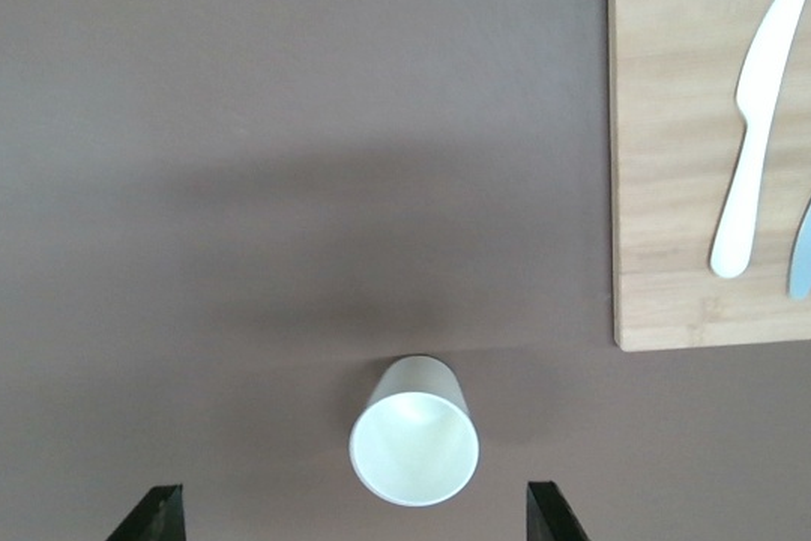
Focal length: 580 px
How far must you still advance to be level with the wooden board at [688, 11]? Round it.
7 in

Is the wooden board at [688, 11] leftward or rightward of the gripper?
right

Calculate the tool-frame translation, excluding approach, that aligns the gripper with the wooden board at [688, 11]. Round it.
7 in right, 8 in up

